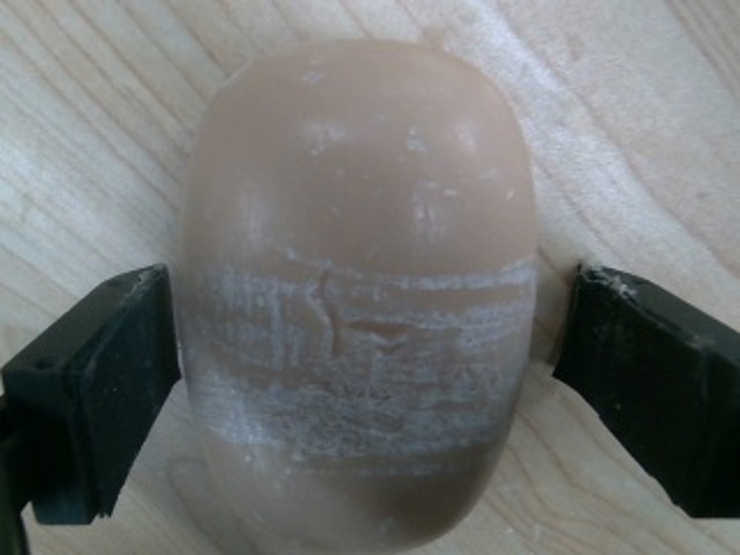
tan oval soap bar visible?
Yes.
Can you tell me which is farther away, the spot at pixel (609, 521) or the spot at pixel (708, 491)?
The spot at pixel (609, 521).
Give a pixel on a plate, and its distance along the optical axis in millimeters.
Not found.
